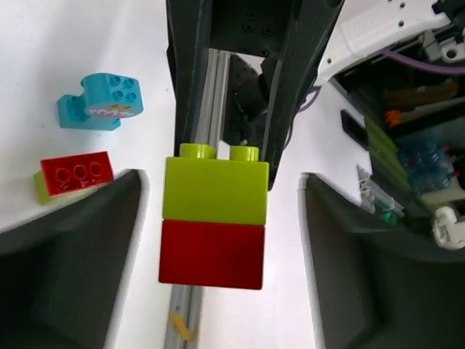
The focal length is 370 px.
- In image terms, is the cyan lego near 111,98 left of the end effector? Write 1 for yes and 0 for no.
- 1
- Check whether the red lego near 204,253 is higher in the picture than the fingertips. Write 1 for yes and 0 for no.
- 0.
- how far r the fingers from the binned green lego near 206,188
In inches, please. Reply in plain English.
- Straight-line range from the fingertips to the binned green lego near 206,188: 1.4in.
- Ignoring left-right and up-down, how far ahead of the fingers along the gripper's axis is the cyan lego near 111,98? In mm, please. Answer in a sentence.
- The fingertips would come level with the cyan lego near 111,98 after a forward move of 175mm.
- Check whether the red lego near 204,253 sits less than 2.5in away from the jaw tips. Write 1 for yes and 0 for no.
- 1
